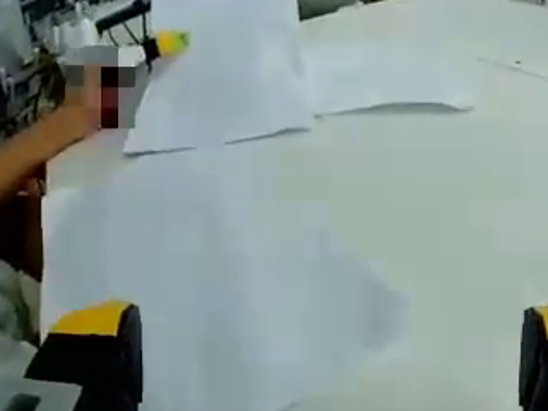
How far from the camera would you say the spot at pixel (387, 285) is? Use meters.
0.195 m
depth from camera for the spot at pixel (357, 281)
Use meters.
0.203 m
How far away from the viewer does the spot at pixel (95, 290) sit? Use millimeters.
233 mm
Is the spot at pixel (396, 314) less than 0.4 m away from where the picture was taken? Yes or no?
yes
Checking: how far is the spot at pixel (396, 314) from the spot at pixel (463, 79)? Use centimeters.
33.4 cm
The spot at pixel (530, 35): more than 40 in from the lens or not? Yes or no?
no
